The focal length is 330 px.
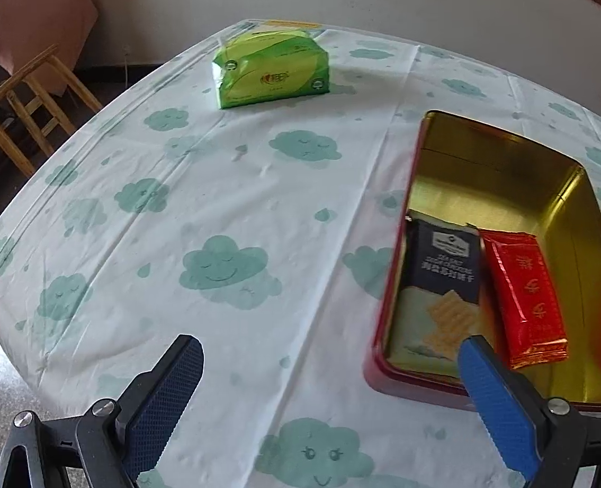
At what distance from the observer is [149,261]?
0.793 ft

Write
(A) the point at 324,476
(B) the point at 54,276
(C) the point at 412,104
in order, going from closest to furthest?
(A) the point at 324,476 → (B) the point at 54,276 → (C) the point at 412,104

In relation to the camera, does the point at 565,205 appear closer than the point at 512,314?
No

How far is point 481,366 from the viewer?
8.5cm

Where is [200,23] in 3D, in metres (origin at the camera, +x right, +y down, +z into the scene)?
(-0.513, -1.073, 1.279)

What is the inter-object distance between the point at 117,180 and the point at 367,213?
0.255 metres

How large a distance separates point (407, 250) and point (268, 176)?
0.464ft

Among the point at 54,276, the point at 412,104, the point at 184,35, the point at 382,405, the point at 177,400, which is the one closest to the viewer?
the point at 177,400

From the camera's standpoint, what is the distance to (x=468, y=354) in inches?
3.74

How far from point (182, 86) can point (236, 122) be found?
15.4 cm

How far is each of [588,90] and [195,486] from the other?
1458 millimetres

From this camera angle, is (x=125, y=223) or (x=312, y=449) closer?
(x=312, y=449)

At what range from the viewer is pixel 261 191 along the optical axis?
277 millimetres

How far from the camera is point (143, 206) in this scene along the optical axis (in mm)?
276

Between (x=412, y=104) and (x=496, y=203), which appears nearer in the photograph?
(x=496, y=203)

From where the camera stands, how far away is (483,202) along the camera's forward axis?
0.263 m

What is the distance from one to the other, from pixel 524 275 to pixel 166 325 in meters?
0.259

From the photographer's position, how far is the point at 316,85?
1.163 feet

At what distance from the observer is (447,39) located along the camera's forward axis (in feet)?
3.042

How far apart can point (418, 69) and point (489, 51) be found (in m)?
0.804

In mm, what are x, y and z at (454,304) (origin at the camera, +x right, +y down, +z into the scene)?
(98, 39, 190)

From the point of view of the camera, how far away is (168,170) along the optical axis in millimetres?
302

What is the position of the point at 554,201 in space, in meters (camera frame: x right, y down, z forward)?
(0.260, -0.046, 0.260)
